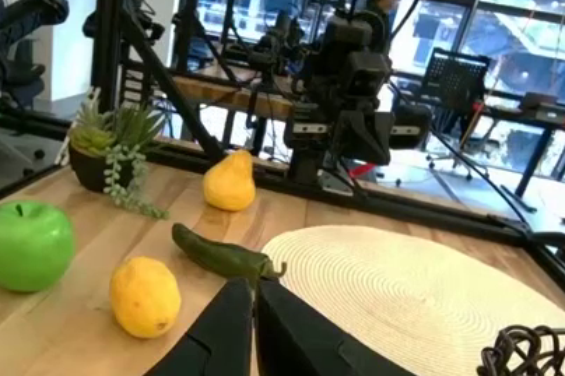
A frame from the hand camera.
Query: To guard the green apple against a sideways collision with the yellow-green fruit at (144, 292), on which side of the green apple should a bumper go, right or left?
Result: right
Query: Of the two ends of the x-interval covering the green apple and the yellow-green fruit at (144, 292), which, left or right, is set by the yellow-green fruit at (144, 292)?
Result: right
